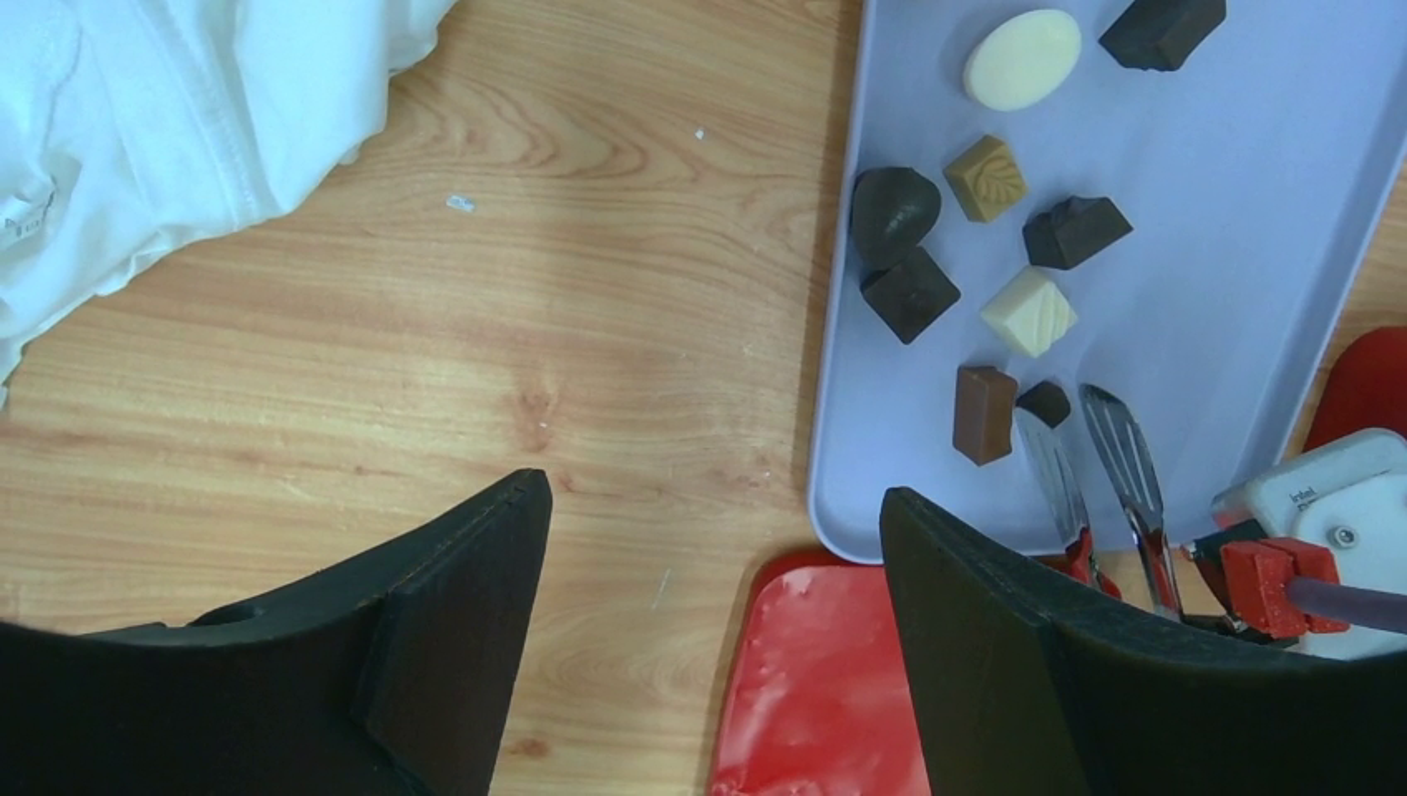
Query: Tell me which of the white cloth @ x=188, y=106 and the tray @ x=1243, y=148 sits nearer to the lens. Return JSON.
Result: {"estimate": "white cloth"}
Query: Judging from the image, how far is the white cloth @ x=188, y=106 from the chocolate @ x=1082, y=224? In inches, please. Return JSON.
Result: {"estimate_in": 10.4}
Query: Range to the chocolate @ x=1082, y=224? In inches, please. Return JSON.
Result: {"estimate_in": 9.7}
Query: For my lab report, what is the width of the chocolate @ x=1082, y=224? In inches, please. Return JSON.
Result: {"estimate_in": 0.9}
